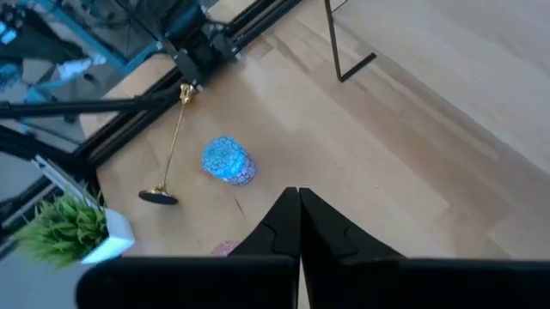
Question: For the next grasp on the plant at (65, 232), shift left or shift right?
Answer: My answer: left.

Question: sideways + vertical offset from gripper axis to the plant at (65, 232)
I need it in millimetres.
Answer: Go 309mm to the left and 190mm down.

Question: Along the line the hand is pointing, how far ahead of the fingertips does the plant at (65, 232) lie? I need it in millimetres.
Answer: 235mm.

